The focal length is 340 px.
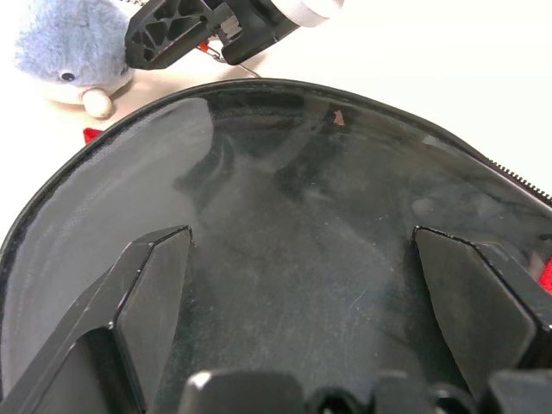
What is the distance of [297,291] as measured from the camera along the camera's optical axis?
106 mm

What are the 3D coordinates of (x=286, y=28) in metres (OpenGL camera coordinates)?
(0.004, 0.072, -0.135)

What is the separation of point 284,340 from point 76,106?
0.169 m

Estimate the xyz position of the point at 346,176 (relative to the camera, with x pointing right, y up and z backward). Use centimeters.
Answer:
(2.8, 1.3, -13.7)

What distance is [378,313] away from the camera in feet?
0.328

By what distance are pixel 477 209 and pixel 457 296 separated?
0.188ft

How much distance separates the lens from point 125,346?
6.0 cm

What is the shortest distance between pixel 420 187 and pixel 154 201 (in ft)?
0.338

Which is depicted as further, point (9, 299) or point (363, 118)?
point (363, 118)

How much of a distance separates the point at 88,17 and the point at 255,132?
9.5 centimetres

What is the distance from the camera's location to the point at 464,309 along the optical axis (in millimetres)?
78

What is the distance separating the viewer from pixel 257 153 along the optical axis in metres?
0.147

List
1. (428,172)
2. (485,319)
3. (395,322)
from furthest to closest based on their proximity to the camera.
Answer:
(428,172), (395,322), (485,319)

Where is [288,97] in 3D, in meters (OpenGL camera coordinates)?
(0.006, 0.051, -0.155)

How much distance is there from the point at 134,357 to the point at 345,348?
0.057 m

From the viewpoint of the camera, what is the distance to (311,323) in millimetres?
100

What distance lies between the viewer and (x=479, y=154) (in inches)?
5.19

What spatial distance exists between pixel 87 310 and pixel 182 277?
35 millimetres

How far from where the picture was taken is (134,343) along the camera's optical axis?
0.209 ft

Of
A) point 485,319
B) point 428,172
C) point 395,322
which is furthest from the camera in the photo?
point 428,172

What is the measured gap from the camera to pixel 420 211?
0.409 feet

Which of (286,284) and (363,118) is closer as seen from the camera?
(286,284)

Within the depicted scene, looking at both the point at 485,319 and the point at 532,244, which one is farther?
the point at 532,244
